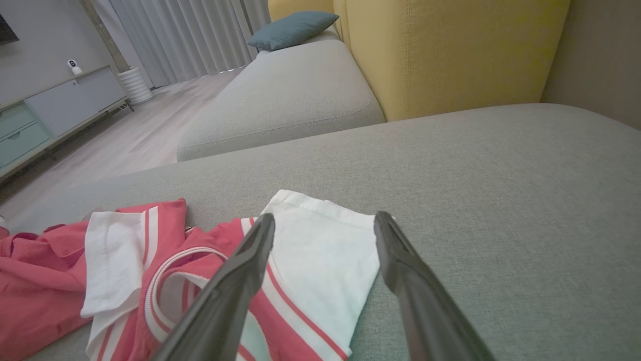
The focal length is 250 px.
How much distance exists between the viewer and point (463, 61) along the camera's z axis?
44.5cm

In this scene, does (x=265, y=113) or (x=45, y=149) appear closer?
(x=265, y=113)

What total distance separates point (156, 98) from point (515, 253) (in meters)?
3.77

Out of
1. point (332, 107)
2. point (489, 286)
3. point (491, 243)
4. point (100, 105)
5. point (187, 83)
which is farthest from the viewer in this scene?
point (187, 83)

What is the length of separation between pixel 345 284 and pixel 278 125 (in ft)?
1.62

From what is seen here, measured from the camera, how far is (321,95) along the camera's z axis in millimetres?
642

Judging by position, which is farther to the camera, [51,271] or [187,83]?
[187,83]

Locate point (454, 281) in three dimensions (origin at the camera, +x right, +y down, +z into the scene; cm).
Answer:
(10.0, 6.0, 18.3)

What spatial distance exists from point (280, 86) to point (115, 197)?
1.710ft

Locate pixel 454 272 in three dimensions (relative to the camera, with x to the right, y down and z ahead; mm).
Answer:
(102, 55, 188)

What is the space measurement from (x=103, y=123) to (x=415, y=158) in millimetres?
3431

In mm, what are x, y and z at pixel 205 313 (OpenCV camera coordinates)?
(-30, 29, 63)

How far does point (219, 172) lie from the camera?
38.6 cm

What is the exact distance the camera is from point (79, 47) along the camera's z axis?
2.42 meters

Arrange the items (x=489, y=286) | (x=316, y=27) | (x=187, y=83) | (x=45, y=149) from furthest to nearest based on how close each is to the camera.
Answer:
(x=187, y=83) → (x=45, y=149) → (x=316, y=27) → (x=489, y=286)

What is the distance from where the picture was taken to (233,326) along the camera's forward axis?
0.219 feet

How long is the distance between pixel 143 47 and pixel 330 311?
4.46 metres

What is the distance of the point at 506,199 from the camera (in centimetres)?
23.0

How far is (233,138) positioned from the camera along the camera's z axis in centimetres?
61.4

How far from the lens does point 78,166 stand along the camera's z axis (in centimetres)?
170.6

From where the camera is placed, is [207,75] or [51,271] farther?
[207,75]

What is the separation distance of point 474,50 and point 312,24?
52.96 inches

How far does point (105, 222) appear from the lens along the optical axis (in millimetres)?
248
